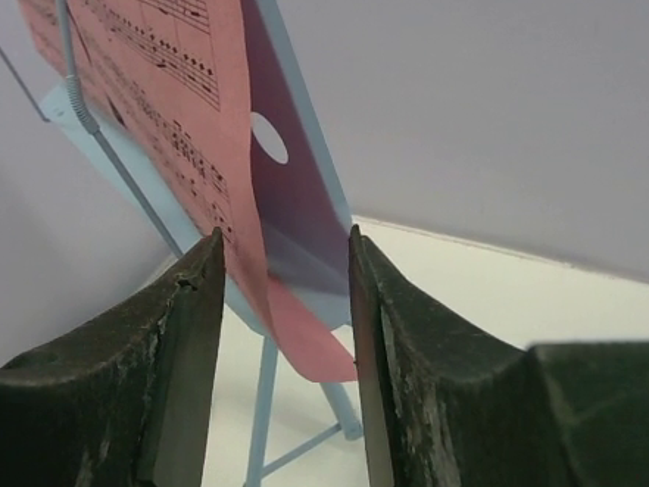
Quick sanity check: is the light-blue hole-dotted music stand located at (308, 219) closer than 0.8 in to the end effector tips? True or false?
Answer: false
